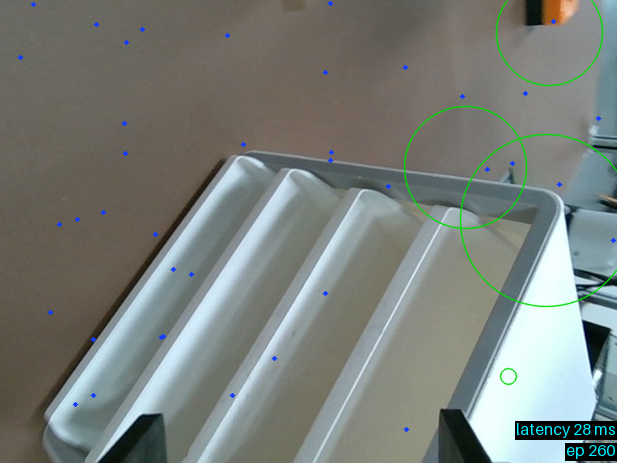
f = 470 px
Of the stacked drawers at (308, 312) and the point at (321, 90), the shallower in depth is the stacked drawers at (308, 312).
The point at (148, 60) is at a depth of 36.0 centimetres.
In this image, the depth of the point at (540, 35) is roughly 90.0 centimetres.
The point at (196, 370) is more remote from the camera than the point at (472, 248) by 6.4 centimetres.
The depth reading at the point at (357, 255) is 32.5 centimetres.
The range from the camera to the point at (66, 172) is 33.5 centimetres.
